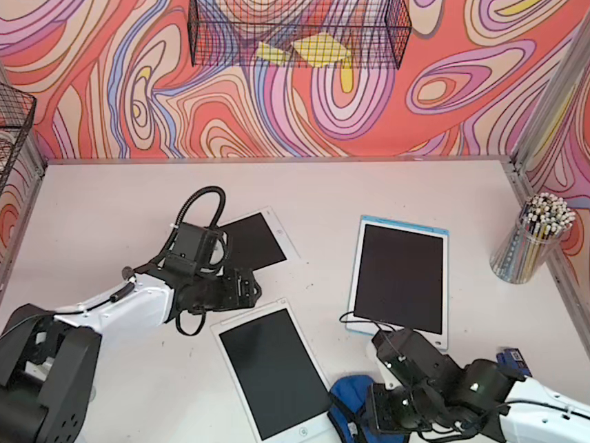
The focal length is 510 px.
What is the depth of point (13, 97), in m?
0.857
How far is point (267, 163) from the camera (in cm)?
126.2
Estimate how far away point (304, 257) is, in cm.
105.2
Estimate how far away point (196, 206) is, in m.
0.765
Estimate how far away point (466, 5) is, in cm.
98.2
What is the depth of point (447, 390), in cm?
63.1
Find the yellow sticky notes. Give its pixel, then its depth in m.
(317, 48), 0.927 m
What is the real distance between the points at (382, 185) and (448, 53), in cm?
32.0
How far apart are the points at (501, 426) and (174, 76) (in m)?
0.874
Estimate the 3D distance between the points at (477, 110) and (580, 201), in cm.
29.4
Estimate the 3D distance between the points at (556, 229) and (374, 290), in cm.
33.8
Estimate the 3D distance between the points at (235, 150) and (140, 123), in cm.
23.8
